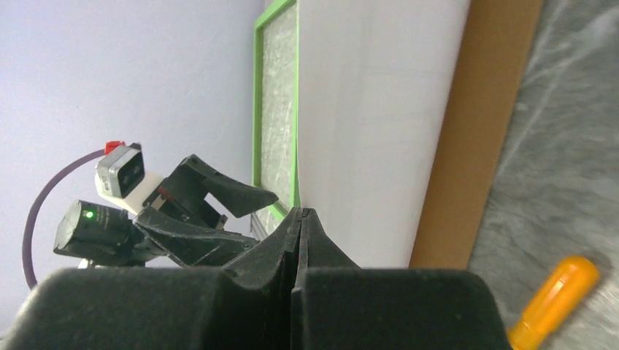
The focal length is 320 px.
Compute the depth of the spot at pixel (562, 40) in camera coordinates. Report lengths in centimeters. 18.3 cm.
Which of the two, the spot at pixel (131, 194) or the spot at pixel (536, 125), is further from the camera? The spot at pixel (131, 194) is deeper.
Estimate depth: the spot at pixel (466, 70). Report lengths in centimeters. 24.0 cm or so.
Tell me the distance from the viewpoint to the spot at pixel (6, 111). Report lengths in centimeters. Depth: 66.1 cm.
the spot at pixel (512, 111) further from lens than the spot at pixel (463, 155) no
